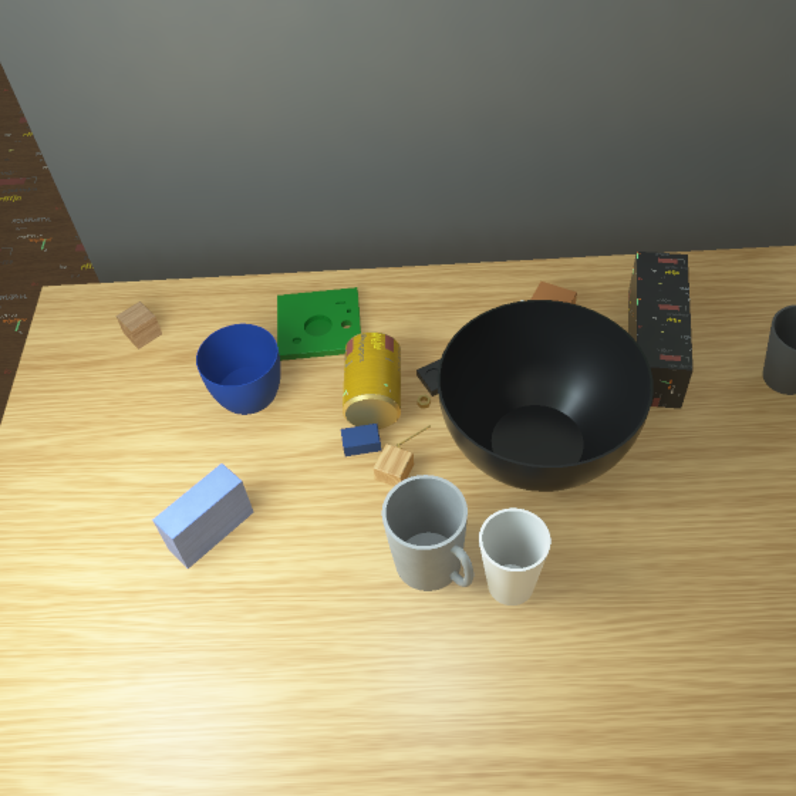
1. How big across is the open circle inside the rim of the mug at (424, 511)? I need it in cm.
roughly 8.3 cm
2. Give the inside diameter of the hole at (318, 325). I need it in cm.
roughly 4.0 cm
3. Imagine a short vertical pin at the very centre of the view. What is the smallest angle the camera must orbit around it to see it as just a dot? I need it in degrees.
roughly 37 deg
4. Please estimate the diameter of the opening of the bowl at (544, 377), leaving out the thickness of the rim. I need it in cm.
roughly 23.9 cm
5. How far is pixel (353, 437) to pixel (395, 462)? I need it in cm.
roughly 7.0 cm
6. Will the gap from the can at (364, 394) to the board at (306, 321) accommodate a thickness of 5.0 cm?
no
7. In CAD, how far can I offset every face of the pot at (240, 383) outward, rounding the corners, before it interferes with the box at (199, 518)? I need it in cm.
roughly 11.0 cm
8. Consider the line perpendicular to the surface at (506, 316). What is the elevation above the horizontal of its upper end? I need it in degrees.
roughly 4 deg
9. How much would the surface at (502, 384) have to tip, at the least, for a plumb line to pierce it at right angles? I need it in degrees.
roughly 50 deg
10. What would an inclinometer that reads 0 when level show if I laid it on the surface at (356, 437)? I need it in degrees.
roughly 1 deg
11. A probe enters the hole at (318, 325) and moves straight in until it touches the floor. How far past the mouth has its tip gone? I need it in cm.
roughly 1.0 cm
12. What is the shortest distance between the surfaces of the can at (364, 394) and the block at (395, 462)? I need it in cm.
roughly 3.8 cm
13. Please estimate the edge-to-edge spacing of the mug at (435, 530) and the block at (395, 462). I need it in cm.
roughly 6.1 cm
